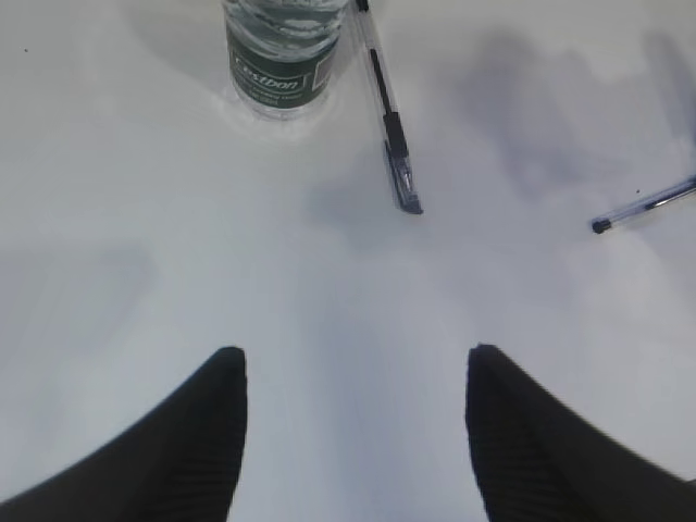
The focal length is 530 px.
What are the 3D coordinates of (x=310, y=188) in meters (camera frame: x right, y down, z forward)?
(-0.024, -0.034, 0.333)

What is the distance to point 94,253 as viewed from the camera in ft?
1.007

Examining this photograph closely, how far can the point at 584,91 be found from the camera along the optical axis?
0.375m

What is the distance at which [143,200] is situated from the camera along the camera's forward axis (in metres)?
0.316

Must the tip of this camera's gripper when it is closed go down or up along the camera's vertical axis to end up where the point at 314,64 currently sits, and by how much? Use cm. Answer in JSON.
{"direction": "up", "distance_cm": 12.3}

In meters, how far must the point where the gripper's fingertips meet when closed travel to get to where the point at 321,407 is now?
0.200

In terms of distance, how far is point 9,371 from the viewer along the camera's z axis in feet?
0.950

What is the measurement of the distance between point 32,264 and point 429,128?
25.1cm

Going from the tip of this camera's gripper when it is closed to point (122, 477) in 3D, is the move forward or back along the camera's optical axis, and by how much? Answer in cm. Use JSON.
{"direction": "back", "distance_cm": 5.0}

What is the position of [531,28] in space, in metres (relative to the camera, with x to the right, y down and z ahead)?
(0.128, -0.151, 0.378)

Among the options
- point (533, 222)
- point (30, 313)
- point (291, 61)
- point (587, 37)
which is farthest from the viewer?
point (587, 37)

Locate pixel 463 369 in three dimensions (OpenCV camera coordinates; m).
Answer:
(0.070, 0.076, 0.326)

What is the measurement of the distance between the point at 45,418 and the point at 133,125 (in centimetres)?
17.1

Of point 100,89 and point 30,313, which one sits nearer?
point 30,313

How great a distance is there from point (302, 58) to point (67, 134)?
155 mm

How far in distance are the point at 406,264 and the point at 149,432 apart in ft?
0.851

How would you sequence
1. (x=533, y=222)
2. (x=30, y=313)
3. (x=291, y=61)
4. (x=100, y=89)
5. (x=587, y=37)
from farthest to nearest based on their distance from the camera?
(x=587, y=37), (x=533, y=222), (x=100, y=89), (x=30, y=313), (x=291, y=61)

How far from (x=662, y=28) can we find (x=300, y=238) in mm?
310

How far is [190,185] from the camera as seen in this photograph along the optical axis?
322mm

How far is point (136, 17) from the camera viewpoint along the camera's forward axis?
1.105 feet

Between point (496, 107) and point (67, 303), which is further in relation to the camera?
point (496, 107)

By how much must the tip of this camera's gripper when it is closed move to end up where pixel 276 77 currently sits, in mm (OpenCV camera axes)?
(-39, -118, 157)

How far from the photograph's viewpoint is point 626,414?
0.337 m

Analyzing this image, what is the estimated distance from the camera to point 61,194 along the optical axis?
12.22 inches

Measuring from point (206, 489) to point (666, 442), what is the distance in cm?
34.3

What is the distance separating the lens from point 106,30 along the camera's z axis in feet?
1.090

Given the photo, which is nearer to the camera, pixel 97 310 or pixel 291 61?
pixel 291 61
